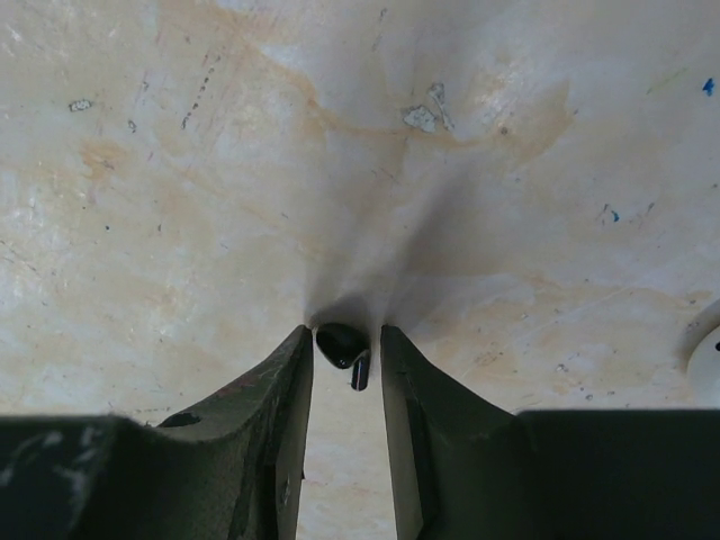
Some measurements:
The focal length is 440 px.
### Is the spot at pixel (141, 342) nearer to the point the photo was taken from than the spot at pixel (246, 23)? Return a boolean.
False

### From the viewpoint of this shot, is the spot at pixel (507, 269) under 9 cm away? Return a boolean.
False

### Work out how far the spot at pixel (141, 342) is from the spot at pixel (246, 23). Report lengths in cm. Round it.
12

### Please report the distance between the lens and the spot at pixel (657, 344). Report lengths in cm. Round it.
14

### If I'm looking through this camera, how far away is the spot at pixel (110, 224) in cm? Round it.
13

